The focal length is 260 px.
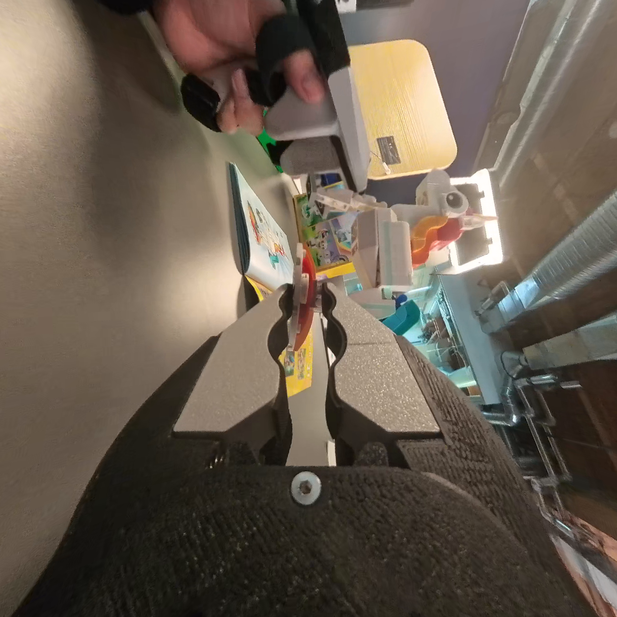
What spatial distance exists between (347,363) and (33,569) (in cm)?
10.6

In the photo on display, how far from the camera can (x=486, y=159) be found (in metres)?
1.769

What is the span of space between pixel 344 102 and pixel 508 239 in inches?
187.11

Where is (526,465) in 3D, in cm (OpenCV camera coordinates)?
(349.0, 251.3, 414.4)

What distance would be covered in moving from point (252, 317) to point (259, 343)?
0.017 meters

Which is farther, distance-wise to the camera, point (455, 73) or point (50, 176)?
point (455, 73)

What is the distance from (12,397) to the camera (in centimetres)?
7.6

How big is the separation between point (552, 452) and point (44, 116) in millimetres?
5809

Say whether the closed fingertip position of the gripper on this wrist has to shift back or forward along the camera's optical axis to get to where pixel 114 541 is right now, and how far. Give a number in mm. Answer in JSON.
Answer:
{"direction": "back", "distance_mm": 110}

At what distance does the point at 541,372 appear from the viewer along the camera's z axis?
3.595 meters

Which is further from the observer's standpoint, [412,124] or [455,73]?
[455,73]

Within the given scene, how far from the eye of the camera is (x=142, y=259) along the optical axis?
13.4 centimetres

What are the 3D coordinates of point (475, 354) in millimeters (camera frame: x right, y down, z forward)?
(2967, 825, 4601)

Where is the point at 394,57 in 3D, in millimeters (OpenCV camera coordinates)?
(204, -597, 614)

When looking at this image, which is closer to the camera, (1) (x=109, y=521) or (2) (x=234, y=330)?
(1) (x=109, y=521)

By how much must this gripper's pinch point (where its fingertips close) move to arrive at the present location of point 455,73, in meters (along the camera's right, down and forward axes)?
(0.772, -1.219, 1.205)

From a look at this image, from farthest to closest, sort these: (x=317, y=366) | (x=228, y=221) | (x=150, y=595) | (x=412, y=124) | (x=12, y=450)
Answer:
(x=412, y=124) → (x=317, y=366) → (x=228, y=221) → (x=12, y=450) → (x=150, y=595)

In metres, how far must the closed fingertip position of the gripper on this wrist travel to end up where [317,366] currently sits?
0.318

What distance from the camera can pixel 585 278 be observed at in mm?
2338

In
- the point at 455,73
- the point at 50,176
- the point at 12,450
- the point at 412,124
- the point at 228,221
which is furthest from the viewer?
the point at 455,73

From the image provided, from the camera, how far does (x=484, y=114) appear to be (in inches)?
61.77

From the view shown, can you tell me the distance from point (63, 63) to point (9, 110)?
0.046m

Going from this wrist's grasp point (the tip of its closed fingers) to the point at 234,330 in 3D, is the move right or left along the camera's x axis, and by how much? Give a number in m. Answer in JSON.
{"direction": "left", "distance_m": 0.028}

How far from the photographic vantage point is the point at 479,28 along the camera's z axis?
1.205m

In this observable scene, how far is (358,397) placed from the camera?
7.2cm

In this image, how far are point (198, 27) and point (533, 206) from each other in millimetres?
4349

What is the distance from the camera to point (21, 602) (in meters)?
0.069
